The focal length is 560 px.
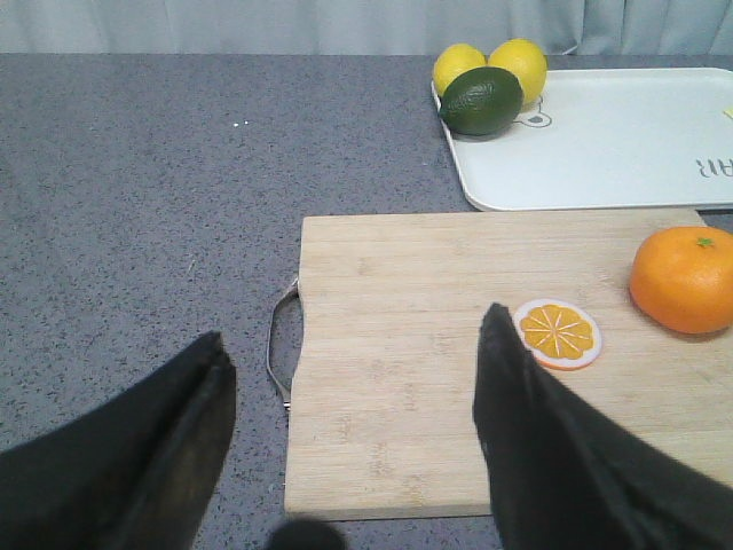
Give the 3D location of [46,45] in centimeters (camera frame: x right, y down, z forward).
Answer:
(-39.5, -25.1, 69.7)

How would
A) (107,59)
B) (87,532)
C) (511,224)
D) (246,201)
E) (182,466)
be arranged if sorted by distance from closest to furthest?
(87,532), (182,466), (511,224), (246,201), (107,59)

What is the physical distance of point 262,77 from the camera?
67.8 centimetres

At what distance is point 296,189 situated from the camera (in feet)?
1.681

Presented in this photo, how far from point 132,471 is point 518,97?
1.777 feet

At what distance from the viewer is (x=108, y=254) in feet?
1.450

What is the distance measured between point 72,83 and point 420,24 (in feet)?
1.381

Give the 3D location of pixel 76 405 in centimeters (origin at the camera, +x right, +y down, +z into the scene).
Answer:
(-17.7, 9.4, 34.4)

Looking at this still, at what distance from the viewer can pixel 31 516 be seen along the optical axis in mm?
60

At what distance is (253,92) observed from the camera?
2.126 ft

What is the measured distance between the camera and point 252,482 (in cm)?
31.1

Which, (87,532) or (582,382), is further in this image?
(582,382)

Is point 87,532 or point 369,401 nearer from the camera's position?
point 87,532

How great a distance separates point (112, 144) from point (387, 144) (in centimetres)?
27.2

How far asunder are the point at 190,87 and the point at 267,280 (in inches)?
13.12

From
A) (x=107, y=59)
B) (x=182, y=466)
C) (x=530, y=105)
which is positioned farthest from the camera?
(x=107, y=59)

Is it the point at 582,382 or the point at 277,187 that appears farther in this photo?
the point at 277,187

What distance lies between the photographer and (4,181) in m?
0.509

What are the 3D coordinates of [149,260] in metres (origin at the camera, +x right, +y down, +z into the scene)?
(-0.170, 0.009, 0.439)

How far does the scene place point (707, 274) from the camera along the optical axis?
0.352 m

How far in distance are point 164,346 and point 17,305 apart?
117 mm

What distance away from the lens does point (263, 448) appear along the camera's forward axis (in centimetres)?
32.6
